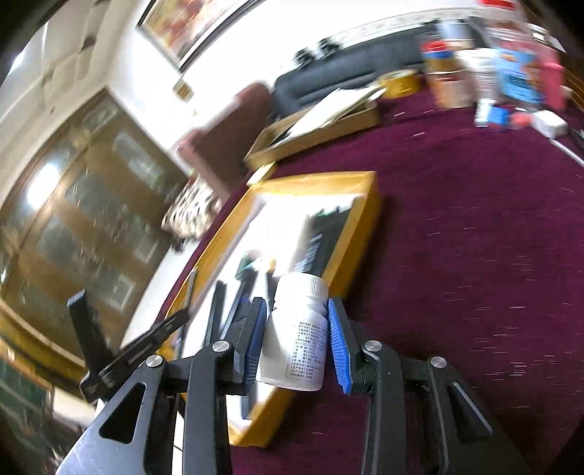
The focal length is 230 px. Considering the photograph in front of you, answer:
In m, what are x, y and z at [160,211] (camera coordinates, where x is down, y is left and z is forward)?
(-0.526, 1.951, 2.860)

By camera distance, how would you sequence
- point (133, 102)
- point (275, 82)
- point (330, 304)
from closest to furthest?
1. point (330, 304)
2. point (275, 82)
3. point (133, 102)

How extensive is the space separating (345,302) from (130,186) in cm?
339.0

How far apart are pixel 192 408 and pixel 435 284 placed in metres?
0.188

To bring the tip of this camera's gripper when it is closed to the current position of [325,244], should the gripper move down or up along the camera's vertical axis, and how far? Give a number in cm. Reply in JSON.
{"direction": "up", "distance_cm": 4.0}

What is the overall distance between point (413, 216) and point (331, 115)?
0.272m

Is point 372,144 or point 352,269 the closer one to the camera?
point 352,269

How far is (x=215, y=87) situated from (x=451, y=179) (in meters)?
2.356

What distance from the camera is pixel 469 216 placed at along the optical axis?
17.2 centimetres

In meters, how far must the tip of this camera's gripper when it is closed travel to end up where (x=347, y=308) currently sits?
0.085

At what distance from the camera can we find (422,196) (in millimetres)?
220

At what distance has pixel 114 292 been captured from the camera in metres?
2.350

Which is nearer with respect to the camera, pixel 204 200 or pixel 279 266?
pixel 279 266

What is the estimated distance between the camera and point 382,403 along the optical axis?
0.156ft

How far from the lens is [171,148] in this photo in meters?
2.823

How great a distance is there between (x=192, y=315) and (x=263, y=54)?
1.958 meters

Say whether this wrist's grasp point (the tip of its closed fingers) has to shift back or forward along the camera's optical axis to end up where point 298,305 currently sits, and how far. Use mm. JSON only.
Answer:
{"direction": "back", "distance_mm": 27}

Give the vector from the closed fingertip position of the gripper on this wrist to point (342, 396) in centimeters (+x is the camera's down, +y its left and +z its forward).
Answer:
(8.2, -3.8, 1.9)

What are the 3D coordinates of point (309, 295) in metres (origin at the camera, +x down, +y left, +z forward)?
(0.022, -0.008, 0.105)

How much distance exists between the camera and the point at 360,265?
8.36 inches

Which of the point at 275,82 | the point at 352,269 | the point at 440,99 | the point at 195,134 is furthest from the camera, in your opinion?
the point at 275,82

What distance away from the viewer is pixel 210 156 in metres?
1.273

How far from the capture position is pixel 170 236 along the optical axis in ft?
9.858

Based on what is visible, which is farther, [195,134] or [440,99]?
[195,134]

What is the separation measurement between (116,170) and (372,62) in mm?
3220

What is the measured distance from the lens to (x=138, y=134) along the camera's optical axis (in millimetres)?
2423

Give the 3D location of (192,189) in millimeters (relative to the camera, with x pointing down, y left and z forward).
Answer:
(-650, 1121, 2284)
